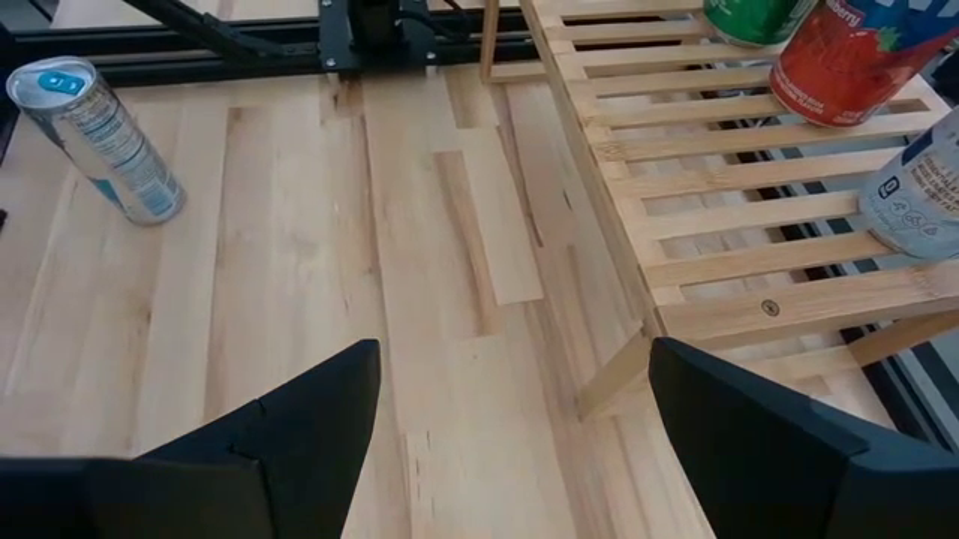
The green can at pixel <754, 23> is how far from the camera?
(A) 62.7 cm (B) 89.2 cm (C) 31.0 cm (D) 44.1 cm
C
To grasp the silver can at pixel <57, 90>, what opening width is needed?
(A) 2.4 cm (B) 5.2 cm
B
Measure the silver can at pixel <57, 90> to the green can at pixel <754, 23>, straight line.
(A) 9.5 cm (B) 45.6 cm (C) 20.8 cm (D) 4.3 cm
B
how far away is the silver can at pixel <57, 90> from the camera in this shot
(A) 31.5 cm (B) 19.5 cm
A
